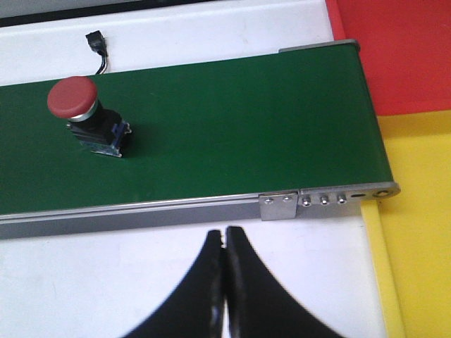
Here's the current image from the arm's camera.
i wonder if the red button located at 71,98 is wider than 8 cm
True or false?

False

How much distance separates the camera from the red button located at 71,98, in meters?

About 0.259 m

